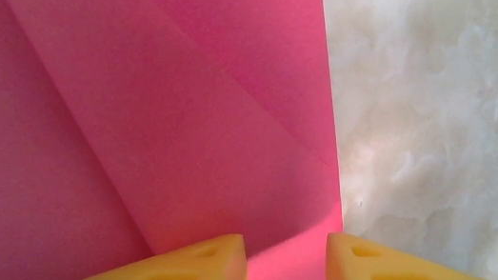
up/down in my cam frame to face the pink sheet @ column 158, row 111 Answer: up
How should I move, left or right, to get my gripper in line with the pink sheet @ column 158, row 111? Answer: left
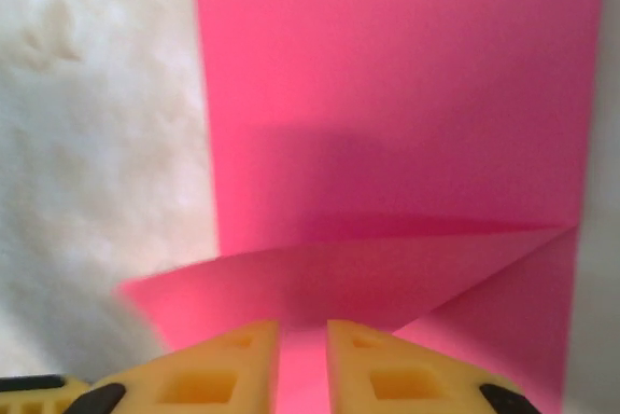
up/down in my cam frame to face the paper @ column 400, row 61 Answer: up
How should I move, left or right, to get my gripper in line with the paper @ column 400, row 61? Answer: right
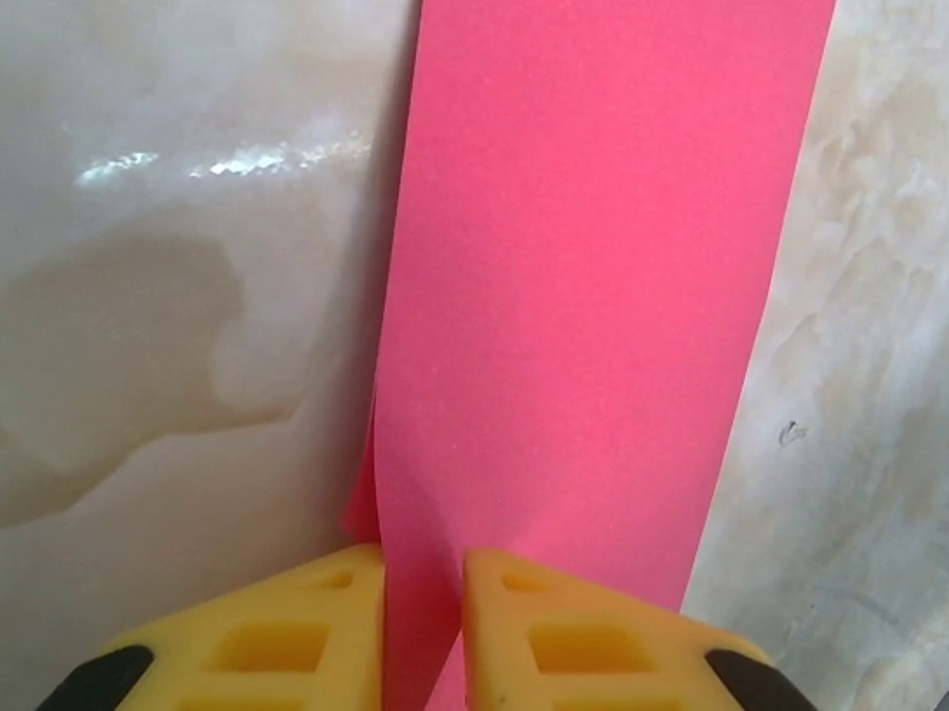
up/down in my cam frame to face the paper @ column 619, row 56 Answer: up
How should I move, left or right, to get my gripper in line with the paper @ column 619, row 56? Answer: right
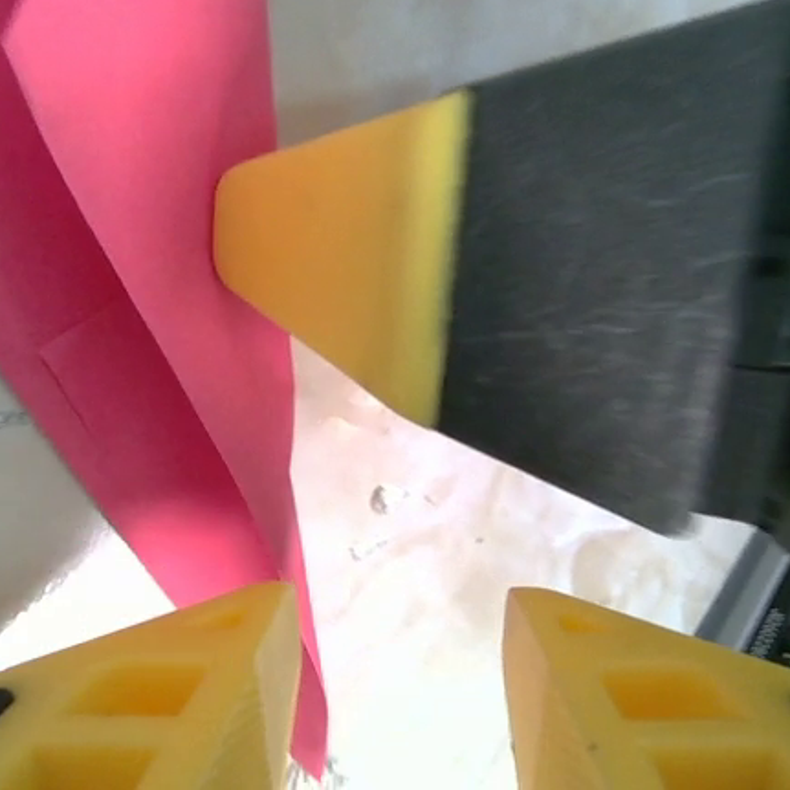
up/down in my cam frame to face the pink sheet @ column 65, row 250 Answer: up
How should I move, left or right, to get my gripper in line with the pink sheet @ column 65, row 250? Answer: left
